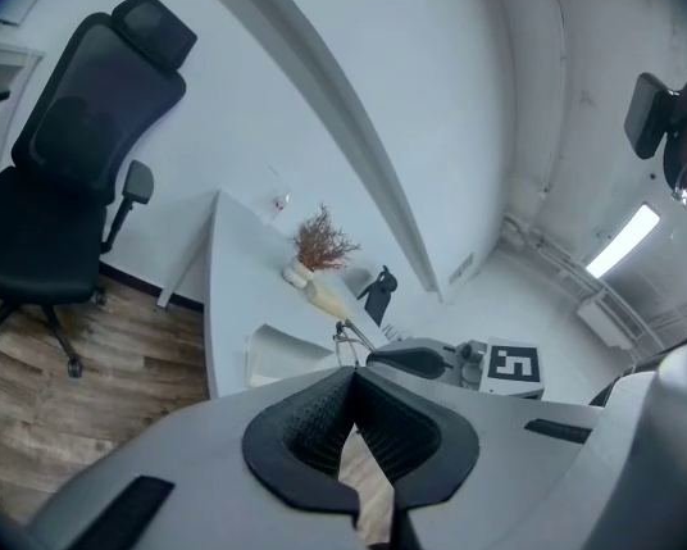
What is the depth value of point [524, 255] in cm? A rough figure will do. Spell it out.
Two hundred sixty-nine centimetres.

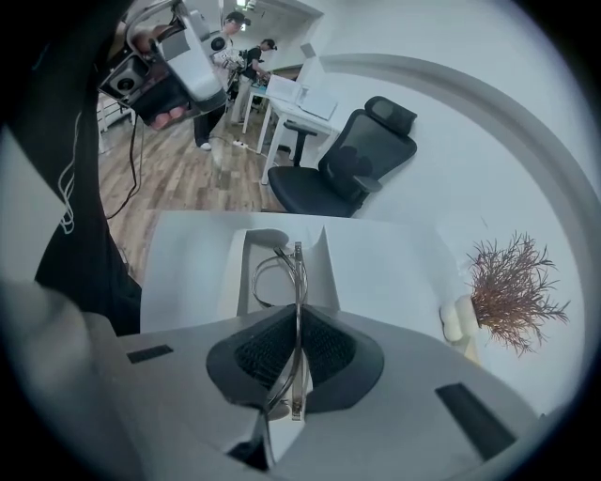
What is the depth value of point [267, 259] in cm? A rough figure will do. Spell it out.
Fifteen centimetres.

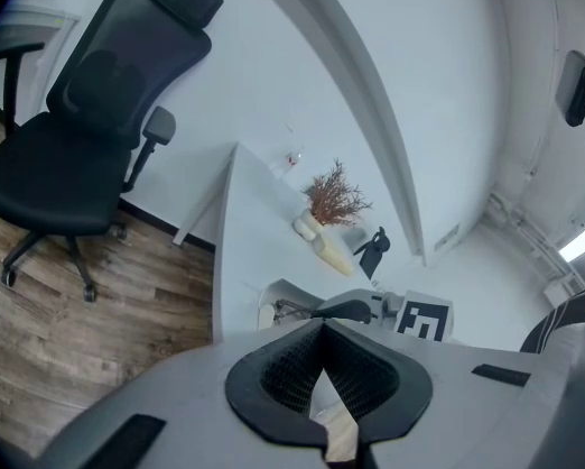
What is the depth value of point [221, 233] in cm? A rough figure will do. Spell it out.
Thirty centimetres.

